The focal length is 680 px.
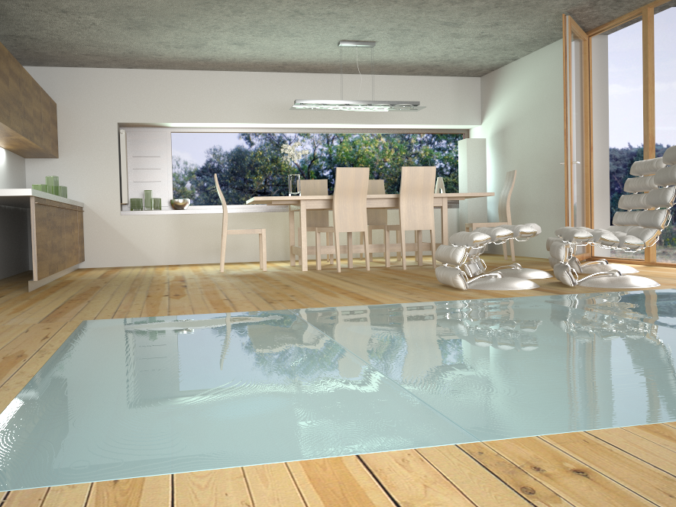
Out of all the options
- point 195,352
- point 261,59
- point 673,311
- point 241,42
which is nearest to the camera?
point 195,352

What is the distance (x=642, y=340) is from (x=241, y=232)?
485 cm

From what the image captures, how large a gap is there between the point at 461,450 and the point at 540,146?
710 centimetres

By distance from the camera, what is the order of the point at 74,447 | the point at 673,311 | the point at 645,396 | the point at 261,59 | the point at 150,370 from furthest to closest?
1. the point at 261,59
2. the point at 673,311
3. the point at 150,370
4. the point at 645,396
5. the point at 74,447

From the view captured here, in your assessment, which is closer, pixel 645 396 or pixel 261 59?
pixel 645 396

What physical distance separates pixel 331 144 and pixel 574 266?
14.9 feet

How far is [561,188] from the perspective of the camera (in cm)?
764

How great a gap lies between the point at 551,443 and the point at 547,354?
0.99 meters

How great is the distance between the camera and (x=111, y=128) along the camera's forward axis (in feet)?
27.1

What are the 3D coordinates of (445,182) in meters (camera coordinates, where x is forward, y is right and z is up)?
(9.82, 1.56, 1.02)

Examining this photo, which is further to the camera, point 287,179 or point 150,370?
point 287,179

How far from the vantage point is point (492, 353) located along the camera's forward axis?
8.12 feet

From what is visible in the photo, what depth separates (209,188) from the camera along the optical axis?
8999 mm

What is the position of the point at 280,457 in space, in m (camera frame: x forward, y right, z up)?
(1.42, -0.12, -0.43)

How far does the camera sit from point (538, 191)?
809 centimetres

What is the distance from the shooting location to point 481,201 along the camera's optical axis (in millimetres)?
9048

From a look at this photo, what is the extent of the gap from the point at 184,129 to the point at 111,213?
4.88 feet

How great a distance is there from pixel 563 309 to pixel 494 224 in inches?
160

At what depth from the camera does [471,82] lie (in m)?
9.40

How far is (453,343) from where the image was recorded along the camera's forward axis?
2.69 metres

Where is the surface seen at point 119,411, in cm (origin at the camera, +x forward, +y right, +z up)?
(179, -58, -42)

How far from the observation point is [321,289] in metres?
4.92

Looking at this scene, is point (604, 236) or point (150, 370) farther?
point (604, 236)
